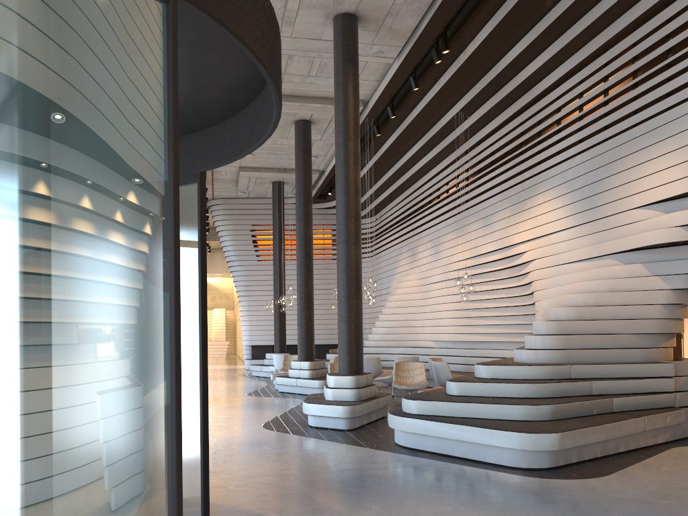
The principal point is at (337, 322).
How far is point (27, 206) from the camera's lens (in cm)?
155

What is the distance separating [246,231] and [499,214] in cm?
1181

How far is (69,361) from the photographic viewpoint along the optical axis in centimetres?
161

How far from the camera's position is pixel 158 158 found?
6.04ft

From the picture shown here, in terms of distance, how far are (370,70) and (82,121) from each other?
1021 centimetres

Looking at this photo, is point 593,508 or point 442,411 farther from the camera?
point 442,411

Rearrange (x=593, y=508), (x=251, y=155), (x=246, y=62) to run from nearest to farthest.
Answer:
(x=246, y=62) < (x=593, y=508) < (x=251, y=155)

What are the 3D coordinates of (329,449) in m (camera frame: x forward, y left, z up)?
(6.76, 0.09, -1.45)

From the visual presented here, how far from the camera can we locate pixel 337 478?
5393mm

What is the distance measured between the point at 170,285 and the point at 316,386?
413 inches

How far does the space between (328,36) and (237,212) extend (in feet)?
40.1

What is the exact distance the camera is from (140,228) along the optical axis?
178 centimetres

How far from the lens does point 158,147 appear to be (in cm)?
184

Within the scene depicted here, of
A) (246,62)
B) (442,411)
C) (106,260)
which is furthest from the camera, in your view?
(442,411)

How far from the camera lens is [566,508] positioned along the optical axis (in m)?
4.38

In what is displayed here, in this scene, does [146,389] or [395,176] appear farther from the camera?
[395,176]

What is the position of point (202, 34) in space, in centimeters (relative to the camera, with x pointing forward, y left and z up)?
(274, 62, 133)

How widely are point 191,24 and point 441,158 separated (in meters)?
12.1

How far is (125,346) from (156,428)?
274 mm

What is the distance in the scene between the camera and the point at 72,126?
1634 mm

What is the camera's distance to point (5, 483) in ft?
4.94

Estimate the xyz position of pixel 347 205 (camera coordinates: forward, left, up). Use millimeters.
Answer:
(8622, -154, 1700)
